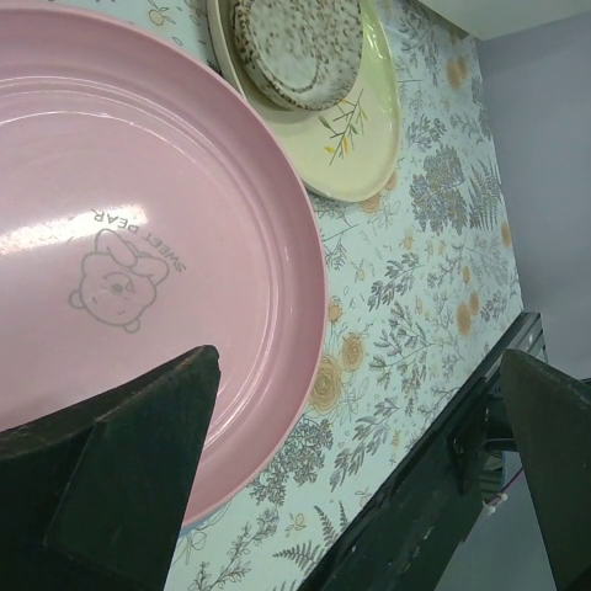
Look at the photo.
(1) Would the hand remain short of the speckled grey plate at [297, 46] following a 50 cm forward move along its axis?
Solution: no
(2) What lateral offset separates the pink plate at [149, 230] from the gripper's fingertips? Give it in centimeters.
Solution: Probably 9.3 cm to the left.
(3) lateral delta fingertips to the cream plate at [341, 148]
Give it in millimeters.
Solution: Just about 17 mm to the left.
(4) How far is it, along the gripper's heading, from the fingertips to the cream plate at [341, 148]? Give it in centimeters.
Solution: 24.7 cm ahead.
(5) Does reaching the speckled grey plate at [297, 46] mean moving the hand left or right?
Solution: Left!
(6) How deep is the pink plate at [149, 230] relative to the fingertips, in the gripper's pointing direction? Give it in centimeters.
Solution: Estimated 7.5 cm.
